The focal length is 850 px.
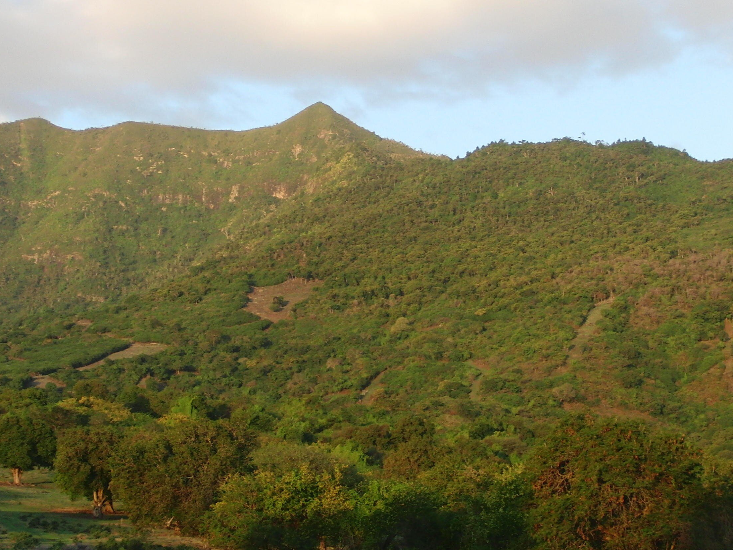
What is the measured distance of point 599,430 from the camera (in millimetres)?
32038

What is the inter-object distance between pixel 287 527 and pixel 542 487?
13.2 metres

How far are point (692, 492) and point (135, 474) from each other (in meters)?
32.2

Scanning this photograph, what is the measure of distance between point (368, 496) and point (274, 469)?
1332cm

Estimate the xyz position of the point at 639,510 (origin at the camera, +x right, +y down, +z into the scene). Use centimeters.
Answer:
(928, 807, 2976)

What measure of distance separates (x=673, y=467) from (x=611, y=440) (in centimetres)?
219

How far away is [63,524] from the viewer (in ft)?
157

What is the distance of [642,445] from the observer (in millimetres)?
30900

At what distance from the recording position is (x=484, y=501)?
37822 mm

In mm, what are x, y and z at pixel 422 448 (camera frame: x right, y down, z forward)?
(4857, 15260, 74938)

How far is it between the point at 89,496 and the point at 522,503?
1319 inches

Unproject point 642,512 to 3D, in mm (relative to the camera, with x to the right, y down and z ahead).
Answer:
(9333, 8103, 29650)

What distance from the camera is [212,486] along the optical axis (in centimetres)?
4806

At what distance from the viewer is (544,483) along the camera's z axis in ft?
106

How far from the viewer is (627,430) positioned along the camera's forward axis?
31643 mm

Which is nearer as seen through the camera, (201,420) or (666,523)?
(666,523)

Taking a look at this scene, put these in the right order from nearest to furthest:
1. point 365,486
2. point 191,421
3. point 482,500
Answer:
point 482,500
point 365,486
point 191,421

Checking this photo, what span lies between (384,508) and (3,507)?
1102 inches

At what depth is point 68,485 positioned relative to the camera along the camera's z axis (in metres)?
54.5

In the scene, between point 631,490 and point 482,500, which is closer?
point 631,490

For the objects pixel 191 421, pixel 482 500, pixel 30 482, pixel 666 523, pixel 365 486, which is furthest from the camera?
pixel 30 482

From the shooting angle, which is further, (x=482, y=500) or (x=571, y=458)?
(x=482, y=500)

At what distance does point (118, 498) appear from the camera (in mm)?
51544
